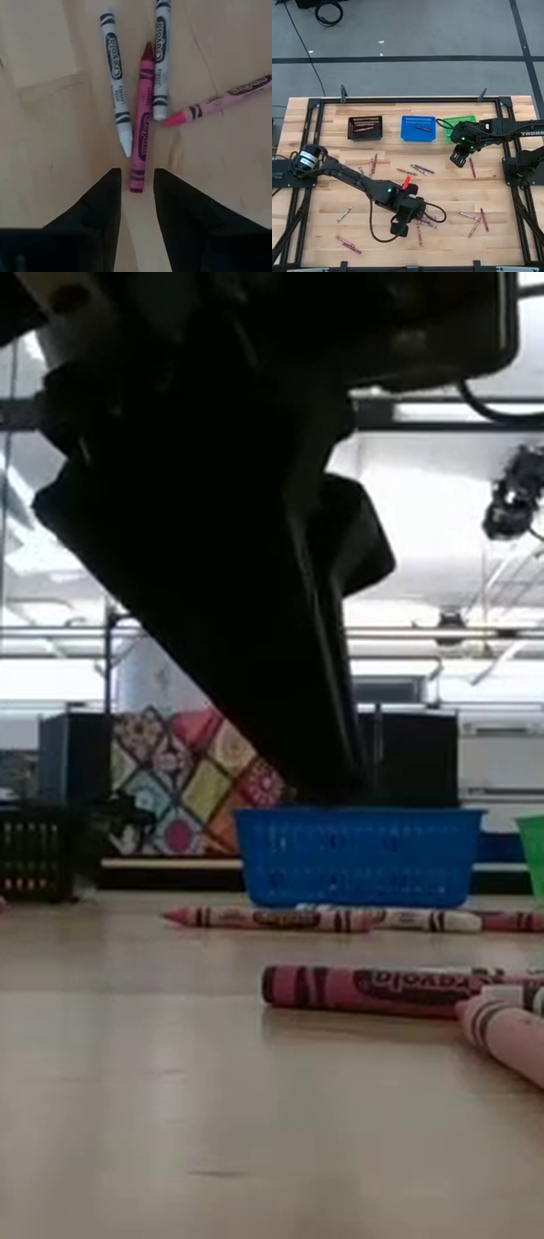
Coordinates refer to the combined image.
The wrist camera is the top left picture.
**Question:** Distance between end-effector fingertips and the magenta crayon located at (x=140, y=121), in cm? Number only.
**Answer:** 5

